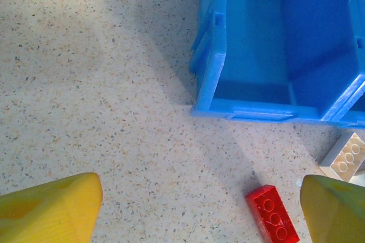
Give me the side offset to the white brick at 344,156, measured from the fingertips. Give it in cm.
right 18.3

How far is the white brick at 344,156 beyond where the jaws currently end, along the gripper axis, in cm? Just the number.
17.1

